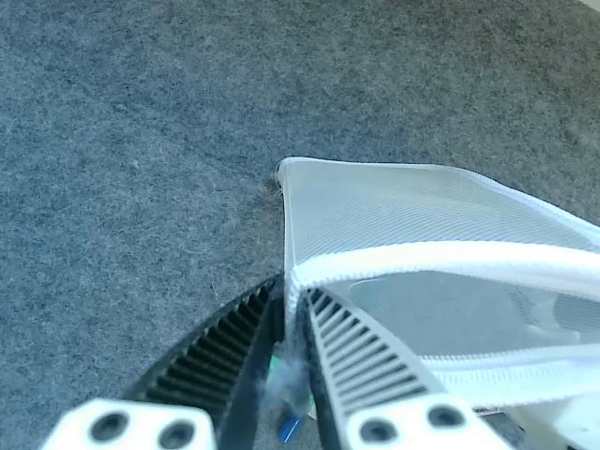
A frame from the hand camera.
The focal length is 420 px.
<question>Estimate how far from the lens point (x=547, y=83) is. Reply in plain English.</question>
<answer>From the viewpoint of this photo, point (x=547, y=83) is 36.5 centimetres away.</answer>
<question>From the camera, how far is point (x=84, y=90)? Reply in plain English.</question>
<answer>Seen from the camera, point (x=84, y=90) lies at a depth of 31.0 centimetres.</answer>
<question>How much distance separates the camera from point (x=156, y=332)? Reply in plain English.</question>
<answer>Relative to the camera, point (x=156, y=332) sits at a depth of 28.2 centimetres.</answer>
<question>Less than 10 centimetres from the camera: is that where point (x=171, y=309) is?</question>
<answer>nope</answer>
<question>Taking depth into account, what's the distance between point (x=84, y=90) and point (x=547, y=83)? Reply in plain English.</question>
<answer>The real-world distance between point (x=84, y=90) and point (x=547, y=83) is approximately 37.4 centimetres.</answer>
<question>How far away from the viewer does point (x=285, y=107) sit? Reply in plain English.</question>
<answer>Point (x=285, y=107) appears at a camera distance of 32.9 centimetres.</answer>
